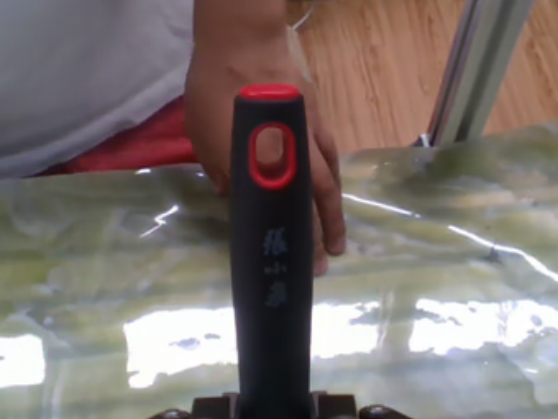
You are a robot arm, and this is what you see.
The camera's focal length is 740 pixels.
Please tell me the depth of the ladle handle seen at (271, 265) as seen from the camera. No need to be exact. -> about 141 millimetres
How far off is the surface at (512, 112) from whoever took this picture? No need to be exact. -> about 1775 millimetres
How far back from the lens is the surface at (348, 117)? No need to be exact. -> about 1821 millimetres
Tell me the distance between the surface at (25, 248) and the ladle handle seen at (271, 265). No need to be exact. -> about 451 millimetres
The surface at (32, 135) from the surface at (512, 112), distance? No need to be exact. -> about 1433 millimetres
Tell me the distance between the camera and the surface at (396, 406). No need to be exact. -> about 489 millimetres
